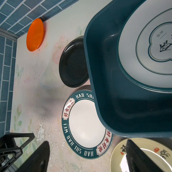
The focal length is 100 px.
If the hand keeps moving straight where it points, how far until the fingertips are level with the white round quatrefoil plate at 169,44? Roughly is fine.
13 centimetres
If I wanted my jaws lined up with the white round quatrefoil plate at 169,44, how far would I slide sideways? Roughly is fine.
Right: 15 centimetres
